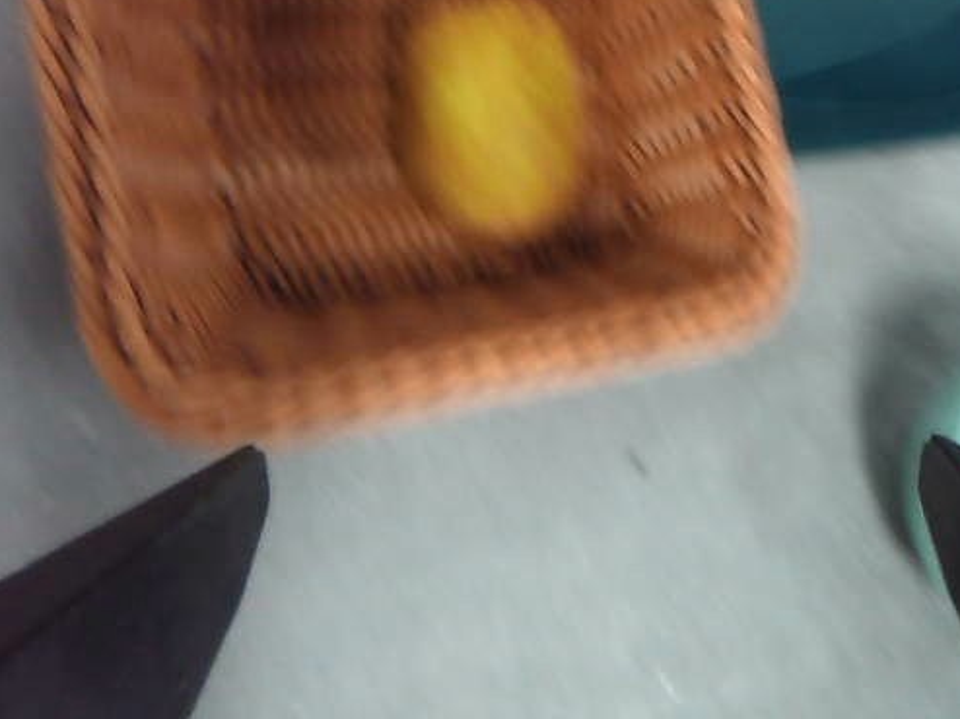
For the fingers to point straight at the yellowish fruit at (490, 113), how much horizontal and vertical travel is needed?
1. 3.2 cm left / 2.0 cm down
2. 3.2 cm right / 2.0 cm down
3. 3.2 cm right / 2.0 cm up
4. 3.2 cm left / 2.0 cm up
4.
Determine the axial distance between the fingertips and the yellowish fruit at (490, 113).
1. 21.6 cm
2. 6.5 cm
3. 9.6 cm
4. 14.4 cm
4.
